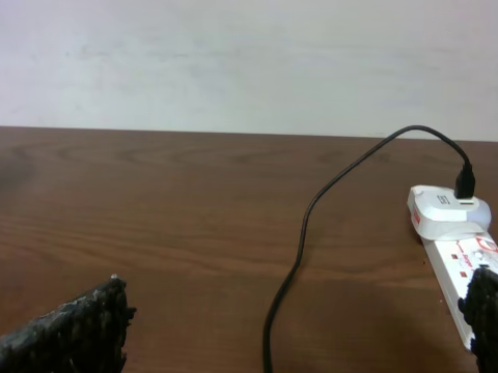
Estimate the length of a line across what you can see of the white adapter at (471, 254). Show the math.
Real size ≈ 6.8 cm
Endpoints: (433, 271), (496, 244)
Size in the image = √((496 - 433)² + (271 - 244)²) = 69 px
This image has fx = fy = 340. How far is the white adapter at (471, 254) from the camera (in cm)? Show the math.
Distance = focal length · real size / size in the image = 340 · 6.8 / 69 = 33.5 cm
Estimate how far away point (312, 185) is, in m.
0.459
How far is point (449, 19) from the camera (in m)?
0.485
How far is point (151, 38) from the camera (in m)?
0.544
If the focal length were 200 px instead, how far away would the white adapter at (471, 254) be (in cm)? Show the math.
Distance = focal length · real size / size in the image = 200 · 6.8 / 69 = 19.7 cm
